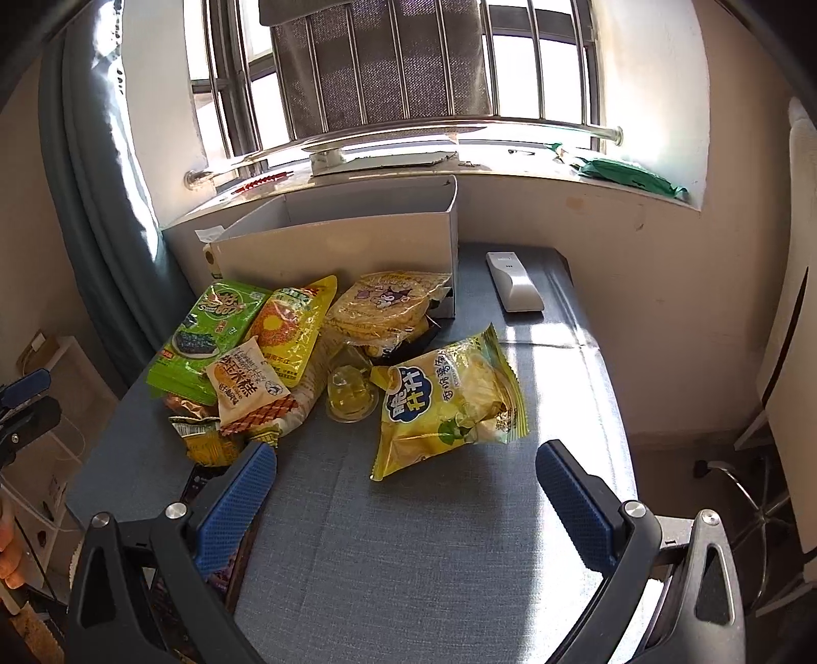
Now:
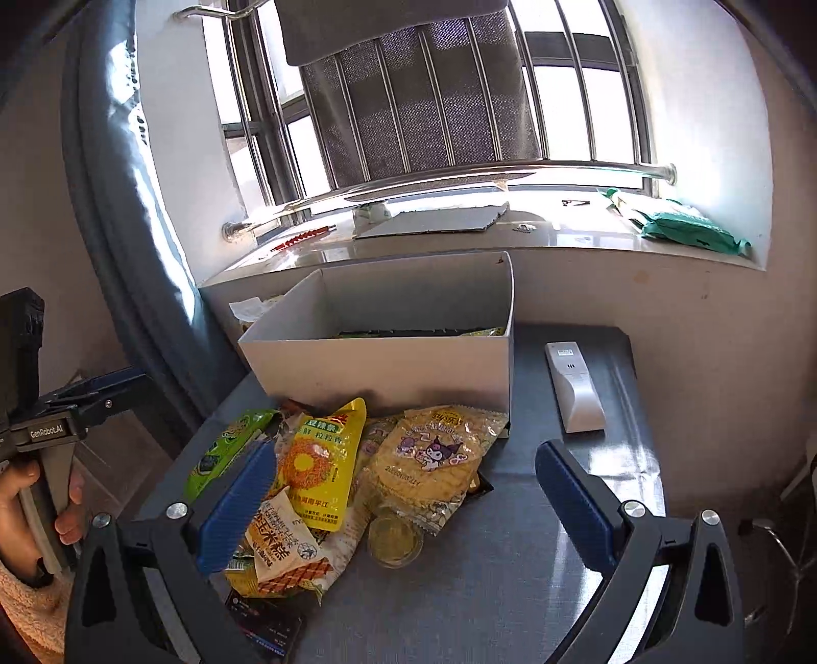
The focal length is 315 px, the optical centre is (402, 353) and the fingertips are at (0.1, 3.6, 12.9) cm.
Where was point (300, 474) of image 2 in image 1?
[267, 333]
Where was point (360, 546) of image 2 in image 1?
[318, 402]
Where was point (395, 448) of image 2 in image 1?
[353, 297]
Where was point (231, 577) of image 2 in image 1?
[192, 444]
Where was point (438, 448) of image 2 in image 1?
[391, 294]
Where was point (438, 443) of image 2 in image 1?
[391, 291]
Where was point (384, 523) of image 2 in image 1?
[341, 377]
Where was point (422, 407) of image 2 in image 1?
[377, 272]
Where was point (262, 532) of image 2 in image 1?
[230, 372]
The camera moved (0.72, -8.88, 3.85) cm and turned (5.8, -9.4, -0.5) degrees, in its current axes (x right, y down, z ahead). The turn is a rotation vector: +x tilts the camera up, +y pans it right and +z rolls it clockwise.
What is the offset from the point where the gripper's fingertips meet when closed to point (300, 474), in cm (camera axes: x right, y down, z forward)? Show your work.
Match in image 1: (267, 333)
Lens distortion: too large to triangulate
Depth by eye ≈ 22.7 cm
Right of the camera ≈ -8.1 cm
Down from the camera ≈ 9.6 cm
From the fingertips = (right, down, depth) - fingertips = (-8.1, 9.6, 22.7) - (0.1, 3.6, 12.9) = (-8.2, 6.0, 9.8) cm
Between the fingers? no
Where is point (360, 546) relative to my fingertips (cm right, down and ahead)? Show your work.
Match in image 1: (318, 402)
Lens distortion: too large to triangulate
Depth by eye ≈ 22.6 cm
Right of the camera ≈ -3.5 cm
Down from the camera ≈ 16.2 cm
From the fingertips = (right, down, depth) - fingertips = (-3.5, 16.2, 22.6) - (0.1, 3.6, 12.9) = (-3.6, 12.6, 9.7) cm
Between the fingers? no
